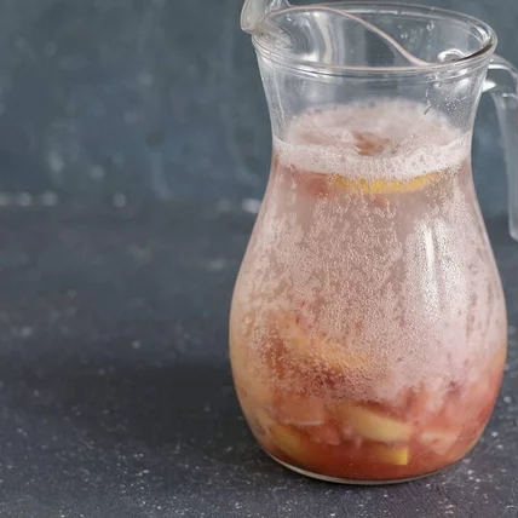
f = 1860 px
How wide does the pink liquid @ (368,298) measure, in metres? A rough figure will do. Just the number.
0.12
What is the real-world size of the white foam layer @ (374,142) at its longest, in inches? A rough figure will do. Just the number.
4
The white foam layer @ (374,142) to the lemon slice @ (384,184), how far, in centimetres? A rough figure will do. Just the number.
2
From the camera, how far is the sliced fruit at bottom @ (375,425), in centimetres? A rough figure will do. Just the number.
86
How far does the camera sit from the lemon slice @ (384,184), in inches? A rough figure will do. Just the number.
33
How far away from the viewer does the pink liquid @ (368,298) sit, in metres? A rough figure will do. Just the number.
0.85
